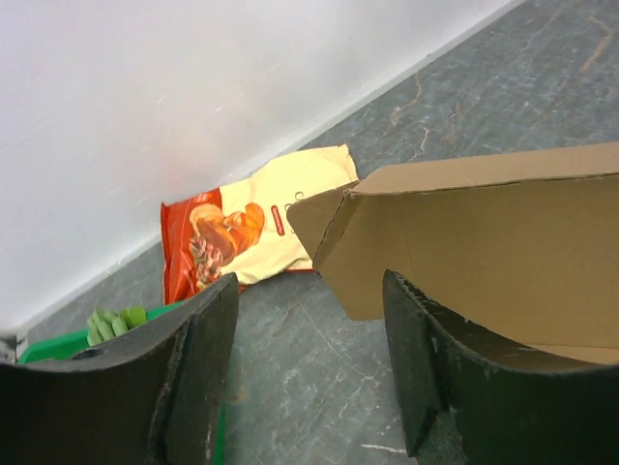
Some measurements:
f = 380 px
If you had to point to where the green plastic bin at <61, 348> isn't, would you point left or right of centre?

right

Reading the photo left to right like a line of English text, do you come to the green plastic bin at <61, 348> after or before the photo's centre?

before

